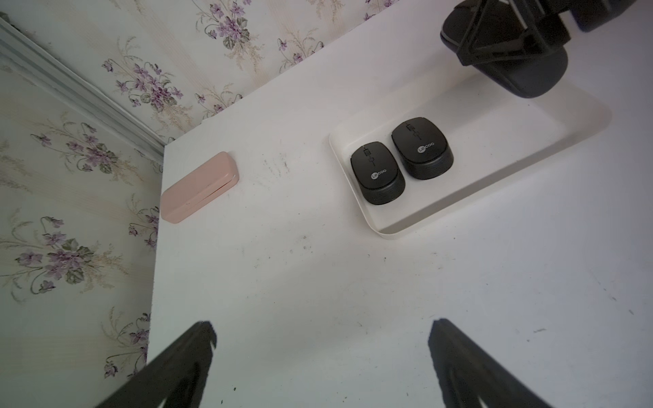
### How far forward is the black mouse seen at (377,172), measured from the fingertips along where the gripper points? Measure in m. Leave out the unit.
0.228

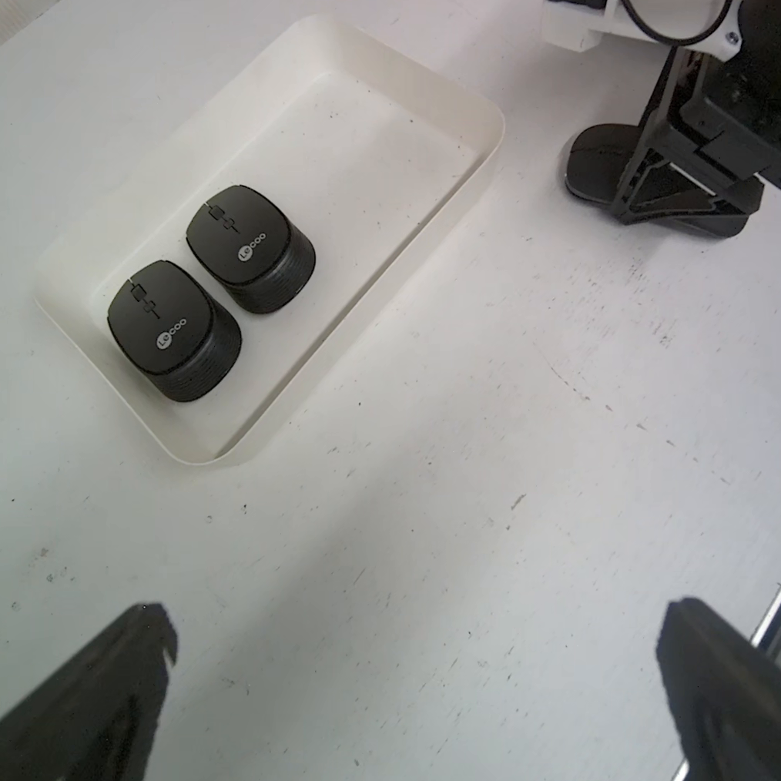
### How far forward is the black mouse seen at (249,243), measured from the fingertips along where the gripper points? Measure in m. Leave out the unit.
0.247

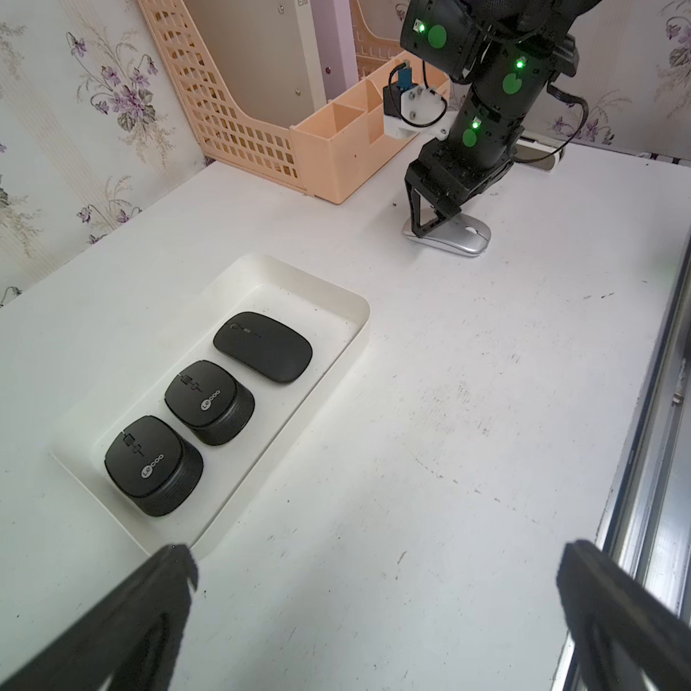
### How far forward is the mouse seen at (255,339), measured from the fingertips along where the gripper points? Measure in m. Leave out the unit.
0.297

